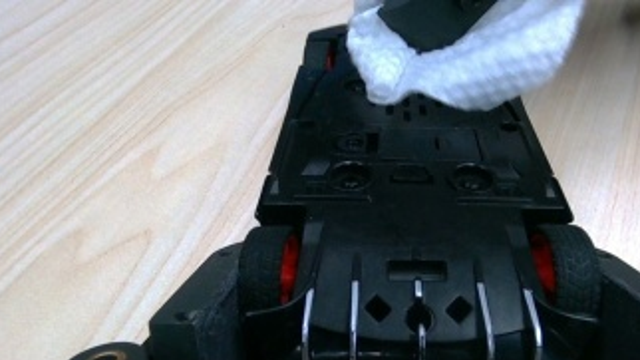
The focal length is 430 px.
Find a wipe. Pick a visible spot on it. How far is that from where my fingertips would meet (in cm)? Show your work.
Where the fingertips would meet: pixel (406, 267), depth: about 11.4 cm
Wipe: pixel (505, 56), depth: about 11.0 cm
Forward = object depth - fingertip depth = 11.0 - 11.4 = -0.4 cm
Right of the fingertips: about 2.5 cm
Down from the fingertips: about -5.4 cm
Straight-line distance = sqrt(forward^2 + right^2 + down^2) = sqrt((-0.4)^2 + 2.5^2 + (-5.4)^2) = 6.0 cm
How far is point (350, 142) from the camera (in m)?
0.10
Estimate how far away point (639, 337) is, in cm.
6.8
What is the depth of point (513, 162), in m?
0.09
